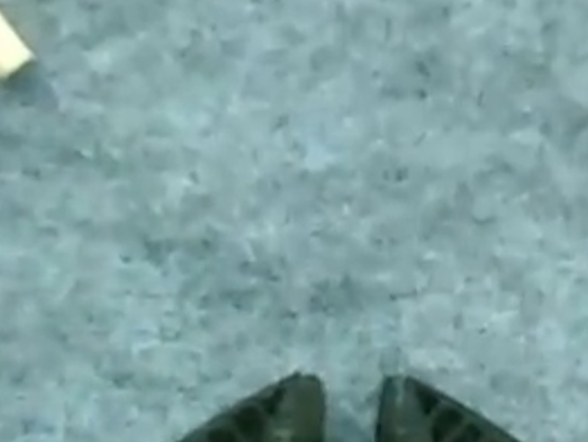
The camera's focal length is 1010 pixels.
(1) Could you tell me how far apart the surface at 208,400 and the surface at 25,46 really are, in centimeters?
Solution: about 4.5 cm
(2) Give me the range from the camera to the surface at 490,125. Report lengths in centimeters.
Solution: about 11.6 cm
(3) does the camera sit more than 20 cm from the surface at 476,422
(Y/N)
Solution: N
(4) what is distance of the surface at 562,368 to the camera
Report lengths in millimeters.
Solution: about 120 mm
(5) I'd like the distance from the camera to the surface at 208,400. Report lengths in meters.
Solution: about 0.121 m
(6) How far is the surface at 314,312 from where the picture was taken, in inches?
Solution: about 4.7 in
